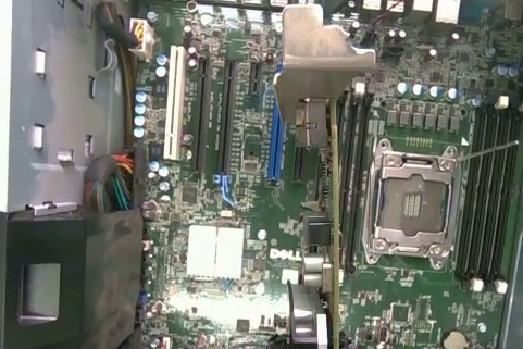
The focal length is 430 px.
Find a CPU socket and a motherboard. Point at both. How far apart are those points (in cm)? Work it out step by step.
CPU socket: at (413, 187), depth ≈ 35.0 cm
Motherboard: at (435, 122), depth ≈ 34.7 cm
Offset in the image plane ≈ 5.6 cm
Depth offset = 35.0 − 34.7 = 0.3 cm
Total distance = √(offset in the image plane² + depth offset²) = √(5.6² + 0.3²) = 5.6 cm
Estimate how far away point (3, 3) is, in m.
0.20
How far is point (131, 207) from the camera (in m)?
0.32
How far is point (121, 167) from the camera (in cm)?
31.1
